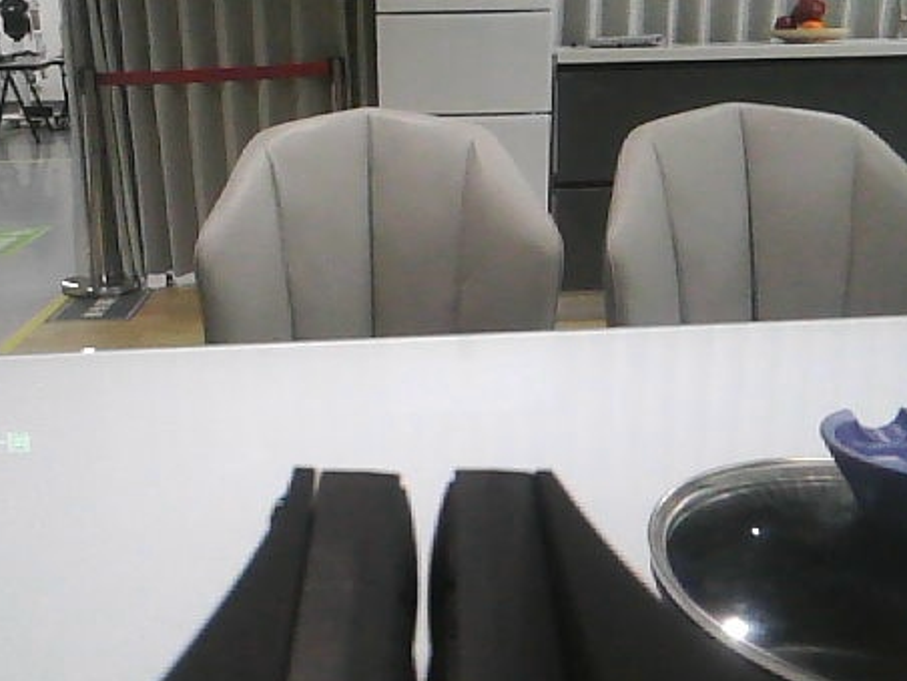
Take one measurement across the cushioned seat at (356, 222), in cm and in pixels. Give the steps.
Real span ≈ 41.9 cm
Edge pixels: (202, 230), (547, 214)
Span in the image = √((547 - 202)² + (230 - 214)²) = 345 px
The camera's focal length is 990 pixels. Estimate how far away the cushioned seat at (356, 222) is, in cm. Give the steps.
Depth = focal length × real span / span in the image = 990 × 41.9 / 345 = 120.2 cm
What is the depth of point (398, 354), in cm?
87.7
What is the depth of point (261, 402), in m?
0.770
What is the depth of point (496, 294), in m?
1.238
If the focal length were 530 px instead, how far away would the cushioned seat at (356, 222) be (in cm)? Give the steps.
Depth = focal length × real span / span in the image = 530 × 41.9 / 345 = 64.4 cm
